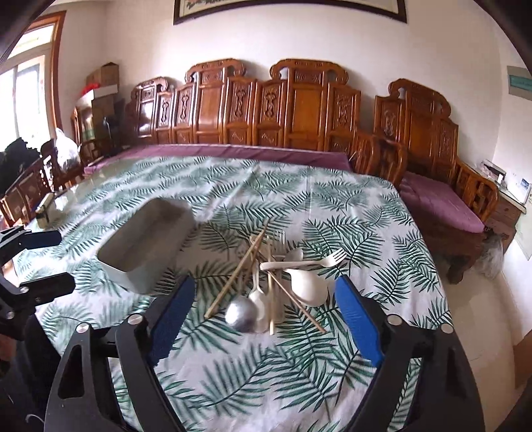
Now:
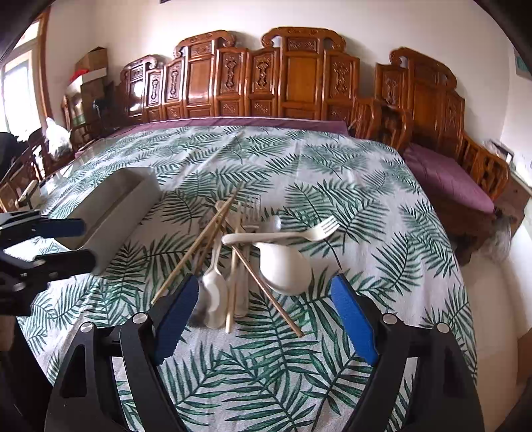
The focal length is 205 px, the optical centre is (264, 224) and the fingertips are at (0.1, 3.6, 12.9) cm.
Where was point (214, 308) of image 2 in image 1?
[261, 318]
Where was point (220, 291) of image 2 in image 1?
[264, 305]
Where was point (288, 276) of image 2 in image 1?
[312, 293]
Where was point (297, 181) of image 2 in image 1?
[310, 218]
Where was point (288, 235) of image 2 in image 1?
[309, 263]
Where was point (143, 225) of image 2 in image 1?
[184, 251]
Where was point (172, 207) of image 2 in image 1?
[208, 237]
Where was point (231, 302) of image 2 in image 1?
[272, 313]
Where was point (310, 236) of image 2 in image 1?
[325, 263]
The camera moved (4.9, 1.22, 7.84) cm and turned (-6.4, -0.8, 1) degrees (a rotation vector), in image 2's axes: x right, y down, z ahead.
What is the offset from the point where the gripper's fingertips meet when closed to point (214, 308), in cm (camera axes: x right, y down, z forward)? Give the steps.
Same point in image 1: (261, 318)
Lens distortion: too large to triangulate
Estimated depth ≈ 18.0 cm
Right of the camera ≈ -4.8 cm
Down from the camera ≈ 8.1 cm
From the fingertips = (right, down, depth) - fingertips = (-4.8, 8.1, 18.0) - (0.1, 3.6, 12.9) = (-4.9, 4.5, 5.1) cm
Between the fingers? no
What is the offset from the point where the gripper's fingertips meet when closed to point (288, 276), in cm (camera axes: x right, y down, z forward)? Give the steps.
Same point in image 1: (312, 293)
Lens distortion: too large to triangulate
Estimated depth ≈ 20.2 cm
Right of the camera = (x - centre x) · depth / focal length = (288 - 264) · 20.2 / 205 = 2.4 cm
Down from the camera = (y - centre y) · depth / focal length = (276 - 224) · 20.2 / 205 = 5.1 cm
From the fingertips = (right, down, depth) - fingertips = (2.4, 5.1, 20.2) - (0.1, 3.6, 12.9) = (2.3, 1.5, 7.3) cm
Between the fingers? no
